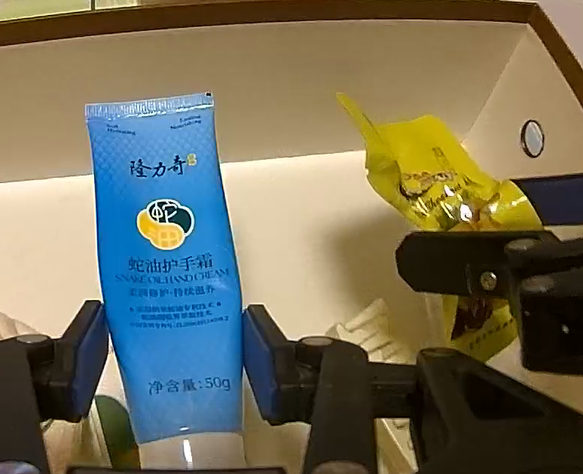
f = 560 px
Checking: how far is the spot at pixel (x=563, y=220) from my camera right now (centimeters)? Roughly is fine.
Approx. 19 cm.

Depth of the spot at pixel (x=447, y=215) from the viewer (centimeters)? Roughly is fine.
Approx. 19 cm.

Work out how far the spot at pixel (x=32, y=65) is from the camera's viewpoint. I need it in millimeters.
Approx. 215 mm.

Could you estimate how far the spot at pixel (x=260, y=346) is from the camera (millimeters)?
Approx. 127 mm.

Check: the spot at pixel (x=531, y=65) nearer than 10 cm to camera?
Nope.

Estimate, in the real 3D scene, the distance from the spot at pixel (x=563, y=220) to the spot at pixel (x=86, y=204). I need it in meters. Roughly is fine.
Approx. 0.23 m.

